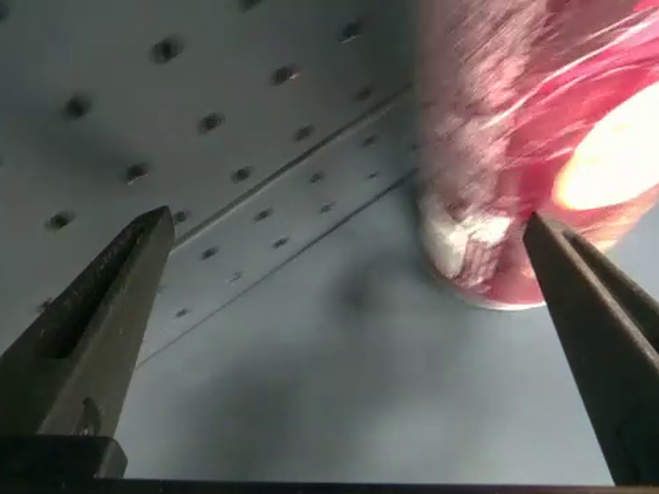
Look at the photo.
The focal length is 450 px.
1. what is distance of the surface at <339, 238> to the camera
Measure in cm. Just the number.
20.0
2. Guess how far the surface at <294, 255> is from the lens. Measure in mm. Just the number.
200
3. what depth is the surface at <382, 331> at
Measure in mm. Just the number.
179
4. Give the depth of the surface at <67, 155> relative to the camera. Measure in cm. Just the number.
10.8
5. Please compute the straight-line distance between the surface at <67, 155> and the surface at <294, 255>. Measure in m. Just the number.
0.107
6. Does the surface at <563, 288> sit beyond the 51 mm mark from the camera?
yes
